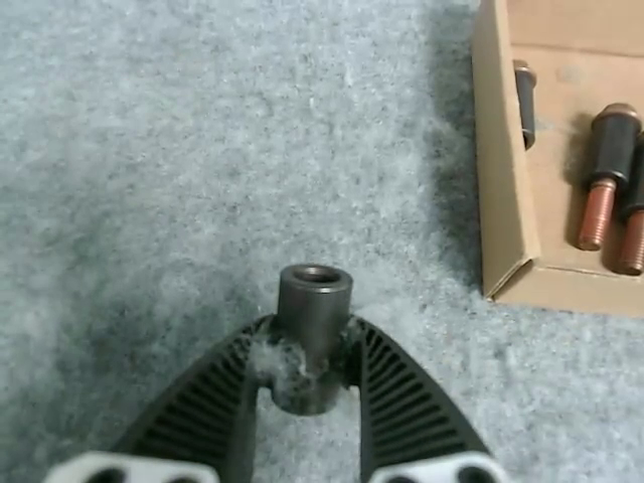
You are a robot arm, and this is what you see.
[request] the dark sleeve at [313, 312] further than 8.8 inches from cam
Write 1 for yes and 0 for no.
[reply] 0
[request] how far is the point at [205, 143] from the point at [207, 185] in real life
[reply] 0.9 inches.
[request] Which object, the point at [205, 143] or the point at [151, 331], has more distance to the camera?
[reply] The point at [205, 143].
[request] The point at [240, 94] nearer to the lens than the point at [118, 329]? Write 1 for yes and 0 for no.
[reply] 0
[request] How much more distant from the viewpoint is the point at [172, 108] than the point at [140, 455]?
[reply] 5.7 inches.
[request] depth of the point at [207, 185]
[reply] 7.9 inches.
